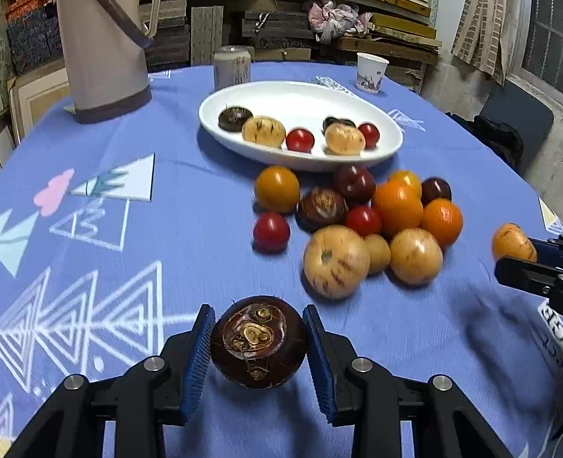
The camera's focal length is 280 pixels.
Camera-to-spot at pixel (93, 174) range? A rough figure will do. Answer: About 27 cm.
Of the spot at pixel (145, 65) and the spot at pixel (267, 73), which lies nearer to the camera? Answer: The spot at pixel (145, 65).
is the spot at pixel (465, 226) more distant from the lens than the spot at pixel (283, 455) Answer: Yes.
Let me know how far beyond the spot at pixel (251, 382) the spot at pixel (111, 59) sits along the viewing direction. A rough figure will do. Answer: About 23 cm.
What is the direct line distance between the spot at pixel (267, 73) and the spot at pixel (111, 59)? A rough figure will do. Answer: About 35 cm.
